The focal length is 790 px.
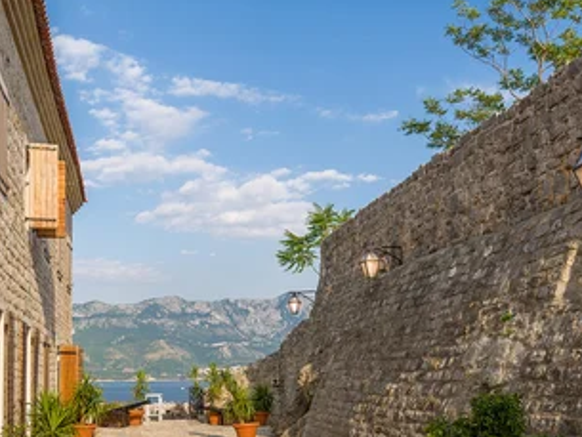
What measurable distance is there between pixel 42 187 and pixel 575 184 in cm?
809

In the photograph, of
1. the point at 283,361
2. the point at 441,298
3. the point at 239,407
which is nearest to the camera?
the point at 441,298

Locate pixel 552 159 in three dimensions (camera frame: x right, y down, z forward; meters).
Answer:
(3.00, -0.67, 9.38)

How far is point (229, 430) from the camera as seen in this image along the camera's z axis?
20.8 m

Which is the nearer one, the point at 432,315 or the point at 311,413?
the point at 432,315

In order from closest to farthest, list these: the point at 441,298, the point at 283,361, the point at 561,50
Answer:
the point at 441,298 → the point at 283,361 → the point at 561,50

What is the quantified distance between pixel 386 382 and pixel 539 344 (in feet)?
13.3

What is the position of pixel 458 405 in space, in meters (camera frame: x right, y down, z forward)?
(1.89, 2.12, 8.99)

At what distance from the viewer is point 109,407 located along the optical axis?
21659mm

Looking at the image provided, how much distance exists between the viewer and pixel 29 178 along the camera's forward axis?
40.9 feet

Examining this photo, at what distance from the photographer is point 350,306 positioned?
1568cm

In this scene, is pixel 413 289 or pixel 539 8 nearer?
pixel 413 289

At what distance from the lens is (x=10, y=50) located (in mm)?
11036

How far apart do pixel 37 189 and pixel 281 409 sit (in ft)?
31.2

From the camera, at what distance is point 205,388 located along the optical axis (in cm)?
2721

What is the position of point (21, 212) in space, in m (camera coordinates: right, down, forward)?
(-4.27, -0.09, 12.23)

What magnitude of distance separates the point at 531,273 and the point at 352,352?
5887 mm

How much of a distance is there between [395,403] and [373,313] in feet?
10.2

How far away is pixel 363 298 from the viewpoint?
14.9 metres

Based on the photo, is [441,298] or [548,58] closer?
[441,298]

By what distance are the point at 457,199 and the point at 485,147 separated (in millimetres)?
1074

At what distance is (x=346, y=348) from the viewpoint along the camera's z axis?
14614 mm

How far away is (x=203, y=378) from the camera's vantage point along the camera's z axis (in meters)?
26.9
